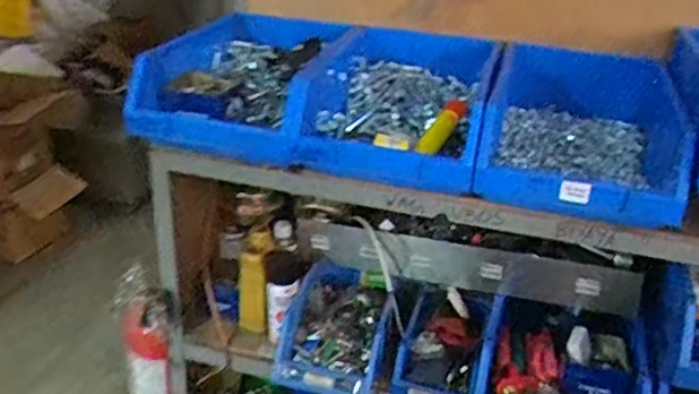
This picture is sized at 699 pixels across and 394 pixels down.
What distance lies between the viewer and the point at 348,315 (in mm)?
1452

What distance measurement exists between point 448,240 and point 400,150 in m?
0.332

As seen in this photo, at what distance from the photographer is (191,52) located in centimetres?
145.3

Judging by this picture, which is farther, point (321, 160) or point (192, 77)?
point (192, 77)

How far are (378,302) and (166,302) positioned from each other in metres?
0.457

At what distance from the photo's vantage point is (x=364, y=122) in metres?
1.258

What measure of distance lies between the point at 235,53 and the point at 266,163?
0.336m

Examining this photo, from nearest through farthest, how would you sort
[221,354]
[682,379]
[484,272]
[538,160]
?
[682,379]
[538,160]
[484,272]
[221,354]

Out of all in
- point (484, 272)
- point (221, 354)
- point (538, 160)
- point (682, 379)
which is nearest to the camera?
point (682, 379)

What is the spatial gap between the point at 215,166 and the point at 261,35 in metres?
0.305

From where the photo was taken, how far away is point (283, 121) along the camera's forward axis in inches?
42.86

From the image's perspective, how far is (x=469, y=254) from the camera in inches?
51.96

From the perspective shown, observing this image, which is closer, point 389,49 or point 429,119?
point 429,119

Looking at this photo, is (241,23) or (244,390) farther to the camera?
(244,390)

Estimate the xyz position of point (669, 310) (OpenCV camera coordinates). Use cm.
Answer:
(56.4, 20.1, 118.3)

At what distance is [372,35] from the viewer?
4.630 ft

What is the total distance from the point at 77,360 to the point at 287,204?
3.647 ft

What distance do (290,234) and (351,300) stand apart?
0.206m

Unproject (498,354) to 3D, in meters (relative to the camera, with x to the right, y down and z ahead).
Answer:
(0.285, 0.302, 1.284)

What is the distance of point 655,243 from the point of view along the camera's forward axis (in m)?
1.027

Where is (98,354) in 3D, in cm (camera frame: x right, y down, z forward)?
(-80.1, 50.5, 214.2)

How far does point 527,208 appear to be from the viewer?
1049mm

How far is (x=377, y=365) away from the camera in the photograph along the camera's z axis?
1297mm
